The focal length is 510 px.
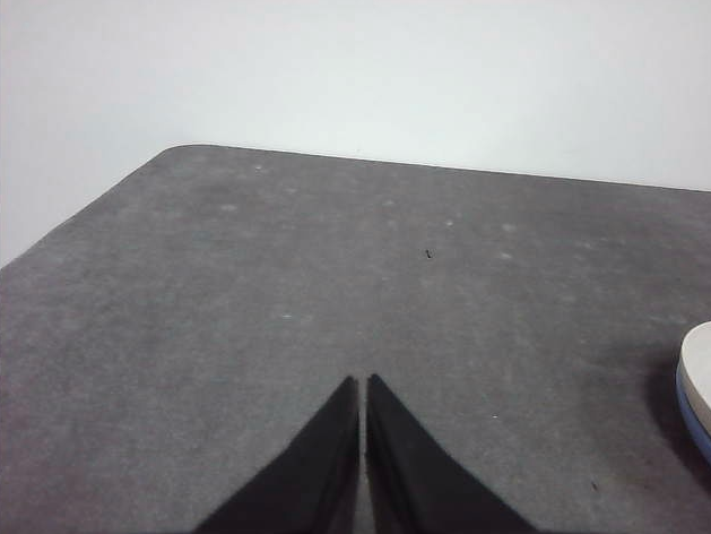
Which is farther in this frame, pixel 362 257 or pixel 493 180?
pixel 493 180

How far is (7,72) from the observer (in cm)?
66.9

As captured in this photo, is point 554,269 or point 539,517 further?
point 554,269

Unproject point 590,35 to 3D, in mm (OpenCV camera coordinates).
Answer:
(282, -278, 615)

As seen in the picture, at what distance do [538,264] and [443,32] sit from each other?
0.324 m

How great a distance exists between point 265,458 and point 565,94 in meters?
0.585

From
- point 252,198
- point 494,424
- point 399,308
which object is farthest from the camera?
point 252,198

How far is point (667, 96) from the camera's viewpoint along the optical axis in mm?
642

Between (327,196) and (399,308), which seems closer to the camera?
(399,308)

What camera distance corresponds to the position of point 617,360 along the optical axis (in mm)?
361

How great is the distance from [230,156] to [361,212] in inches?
9.45

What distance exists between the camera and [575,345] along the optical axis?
0.374 meters

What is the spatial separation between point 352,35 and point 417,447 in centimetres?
63.3

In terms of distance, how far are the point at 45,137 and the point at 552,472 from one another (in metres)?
0.737

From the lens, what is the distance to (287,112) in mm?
683

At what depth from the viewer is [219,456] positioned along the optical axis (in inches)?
10.56

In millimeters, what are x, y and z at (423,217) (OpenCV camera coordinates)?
(74, -54, 561)

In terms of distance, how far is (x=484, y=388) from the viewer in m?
0.327

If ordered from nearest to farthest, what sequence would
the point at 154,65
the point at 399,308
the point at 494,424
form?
the point at 494,424 < the point at 399,308 < the point at 154,65

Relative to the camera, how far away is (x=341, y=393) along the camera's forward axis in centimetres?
11.2

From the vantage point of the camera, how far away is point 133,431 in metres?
0.279

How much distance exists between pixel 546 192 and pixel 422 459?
2.076 ft

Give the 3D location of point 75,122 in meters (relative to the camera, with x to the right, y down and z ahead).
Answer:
(-0.374, -0.193, 0.696)
